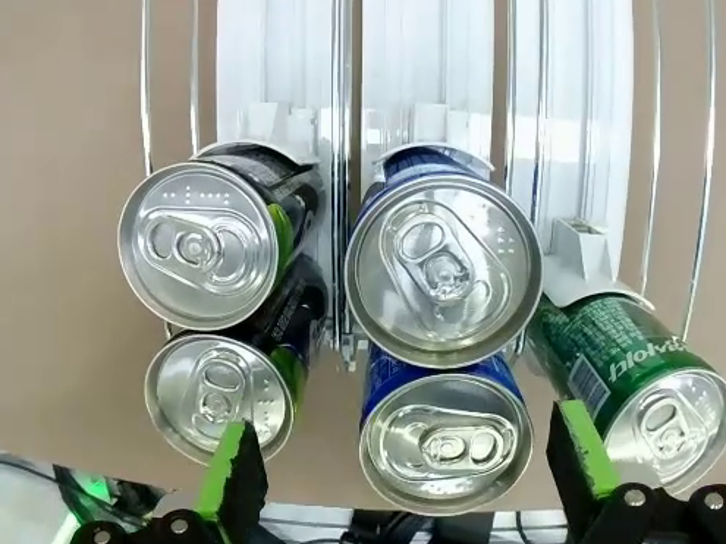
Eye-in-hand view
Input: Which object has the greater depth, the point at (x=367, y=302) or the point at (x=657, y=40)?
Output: The point at (x=657, y=40).
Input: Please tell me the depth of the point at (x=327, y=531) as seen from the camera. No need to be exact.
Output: Approx. 516 mm.
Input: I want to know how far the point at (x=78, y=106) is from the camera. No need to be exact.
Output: Approx. 264 mm.
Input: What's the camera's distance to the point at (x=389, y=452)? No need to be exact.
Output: Approx. 150 mm.
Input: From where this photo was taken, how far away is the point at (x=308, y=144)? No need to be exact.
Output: Approx. 249 mm.
